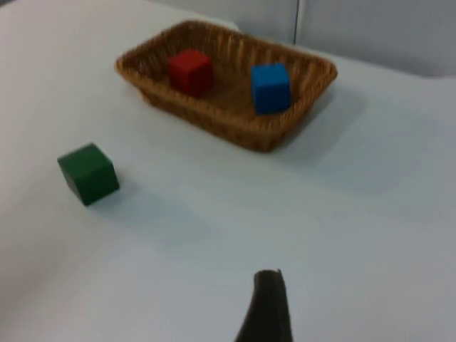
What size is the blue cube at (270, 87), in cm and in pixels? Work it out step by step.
Actual size ≈ 6.8 cm
Endpoints: (268, 65), (273, 112)
Size in pixels = √((273 − 268)² + (112 − 65)²) = 47 px
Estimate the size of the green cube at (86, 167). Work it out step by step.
Actual size ≈ 6.6 cm
Endpoints: (77, 149), (101, 197)
Size in pixels = √((101 − 77)² + (197 − 149)²) = 54 px
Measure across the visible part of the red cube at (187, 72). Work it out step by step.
Actual size ≈ 6.7 cm
Endpoints: (168, 74), (212, 71)
Size in pixels = √((212 − 168)² + (74 − 71)²) = 44 px
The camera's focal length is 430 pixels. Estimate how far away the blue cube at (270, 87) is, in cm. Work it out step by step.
Depth = focal length × actual size / size in pixels = 430 × 6.8 / 47 = 62.2 cm
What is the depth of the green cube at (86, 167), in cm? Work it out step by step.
Depth = focal length × actual size / size in pixels = 430 × 6.6 / 54 = 52.6 cm
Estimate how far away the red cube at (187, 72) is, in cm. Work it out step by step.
Depth = focal length × actual size / size in pixels = 430 × 6.7 / 44 = 65.5 cm
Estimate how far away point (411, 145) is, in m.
0.598
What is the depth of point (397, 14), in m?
0.700
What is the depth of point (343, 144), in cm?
60.4
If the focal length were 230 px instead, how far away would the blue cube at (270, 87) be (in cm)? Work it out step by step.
Depth = focal length × actual size / size in pixels = 230 × 6.8 / 47 = 33.3 cm
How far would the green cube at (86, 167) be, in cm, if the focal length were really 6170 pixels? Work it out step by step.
Depth = focal length × actual size / size in pixels = 6170 × 6.6 / 54 = 754.1 cm
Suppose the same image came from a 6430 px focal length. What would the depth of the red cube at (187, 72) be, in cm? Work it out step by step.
Depth = focal length × actual size / size in pixels = 6430 × 6.7 / 44 = 979.1 cm
